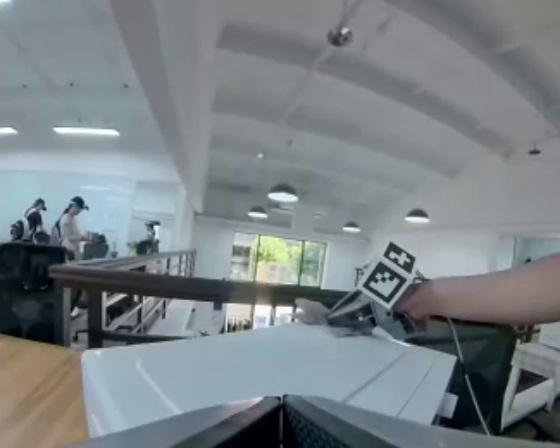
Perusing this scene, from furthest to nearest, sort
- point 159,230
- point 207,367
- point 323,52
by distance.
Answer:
point 159,230 → point 323,52 → point 207,367

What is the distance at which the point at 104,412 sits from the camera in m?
0.15

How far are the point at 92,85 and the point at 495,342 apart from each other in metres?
5.84

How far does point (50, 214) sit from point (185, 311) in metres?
3.33

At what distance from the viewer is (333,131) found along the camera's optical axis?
4643 mm

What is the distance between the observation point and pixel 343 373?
282mm

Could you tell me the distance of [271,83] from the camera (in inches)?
148.35

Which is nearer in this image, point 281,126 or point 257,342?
point 257,342

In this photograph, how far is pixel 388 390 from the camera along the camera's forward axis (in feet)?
0.79

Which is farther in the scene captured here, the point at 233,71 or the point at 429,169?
the point at 429,169

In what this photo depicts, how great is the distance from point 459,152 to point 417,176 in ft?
3.72

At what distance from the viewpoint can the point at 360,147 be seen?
16.195 ft

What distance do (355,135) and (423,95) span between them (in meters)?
1.44

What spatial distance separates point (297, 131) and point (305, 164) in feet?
3.27

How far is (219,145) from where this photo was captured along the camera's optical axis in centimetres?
562.2

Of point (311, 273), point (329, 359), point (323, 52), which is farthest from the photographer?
point (311, 273)

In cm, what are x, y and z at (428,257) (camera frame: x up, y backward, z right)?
(-69.2, -541.3, 336.4)

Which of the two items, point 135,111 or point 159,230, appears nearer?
point 135,111

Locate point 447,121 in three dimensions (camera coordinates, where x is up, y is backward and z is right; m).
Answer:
(1.719, -3.716, 2.643)

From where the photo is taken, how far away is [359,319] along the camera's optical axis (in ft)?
1.44

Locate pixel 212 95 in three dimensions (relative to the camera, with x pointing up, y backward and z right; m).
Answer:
(2.126, -4.103, -1.090)

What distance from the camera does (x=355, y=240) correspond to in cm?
602.4

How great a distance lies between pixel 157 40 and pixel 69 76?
151.99 inches
